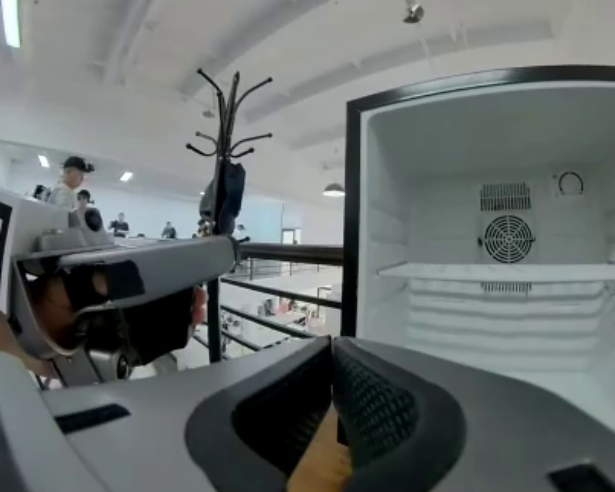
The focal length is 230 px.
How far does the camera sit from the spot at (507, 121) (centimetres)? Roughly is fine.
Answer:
32
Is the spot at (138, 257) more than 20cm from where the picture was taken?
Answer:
No.
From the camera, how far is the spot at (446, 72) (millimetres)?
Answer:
3677
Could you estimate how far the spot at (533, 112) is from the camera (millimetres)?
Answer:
277
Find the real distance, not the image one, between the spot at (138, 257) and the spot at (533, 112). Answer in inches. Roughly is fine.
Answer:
24
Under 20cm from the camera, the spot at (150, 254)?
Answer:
Yes.
